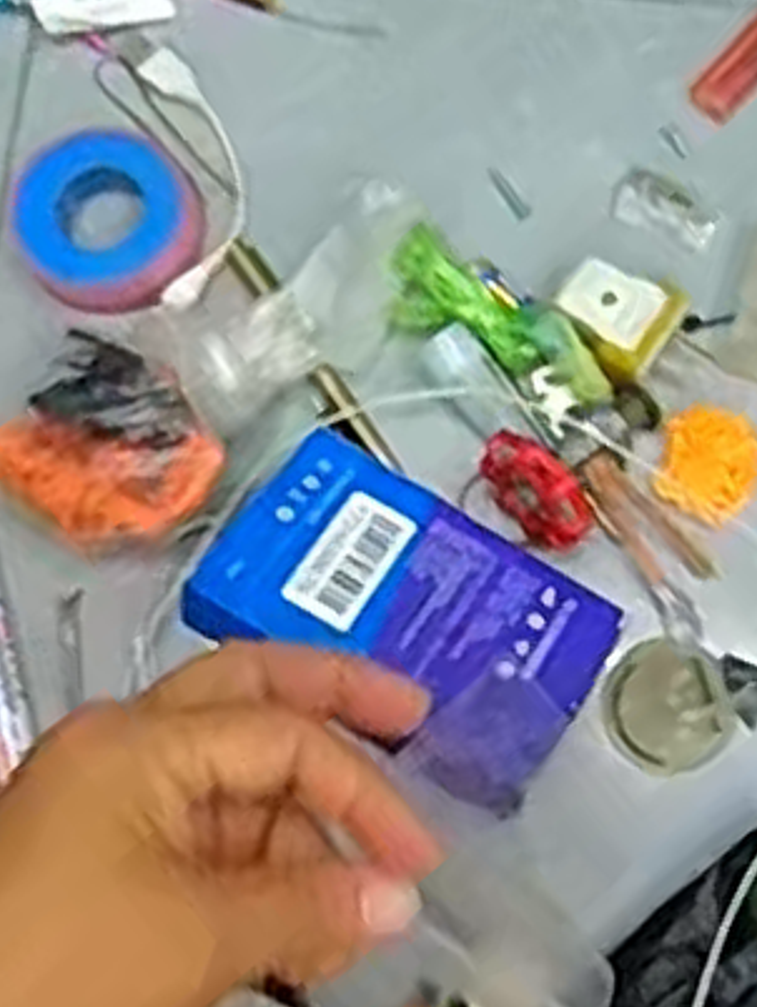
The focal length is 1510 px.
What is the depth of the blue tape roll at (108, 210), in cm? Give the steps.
Opposite edges: (9, 221), (206, 221)
Real span ≈ 7.5 cm
Span in the image = 206 - 9 = 197 px
Distance = focal length · real span / span in the image = 1510 · 7.5 / 197 = 57.5 cm
